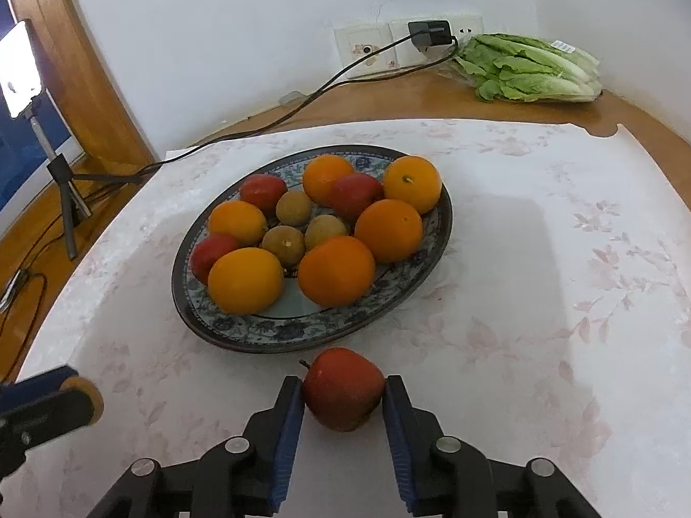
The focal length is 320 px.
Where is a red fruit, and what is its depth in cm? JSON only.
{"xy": [342, 389], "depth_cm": 11.0}
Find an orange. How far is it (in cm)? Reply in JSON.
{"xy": [337, 272], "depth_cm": 13.6}
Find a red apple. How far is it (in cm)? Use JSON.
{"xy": [213, 246], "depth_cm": 16.6}
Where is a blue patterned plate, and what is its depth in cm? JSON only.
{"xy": [293, 323], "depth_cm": 15.4}
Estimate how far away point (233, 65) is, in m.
0.353
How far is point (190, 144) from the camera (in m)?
0.424
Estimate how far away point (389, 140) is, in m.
0.263
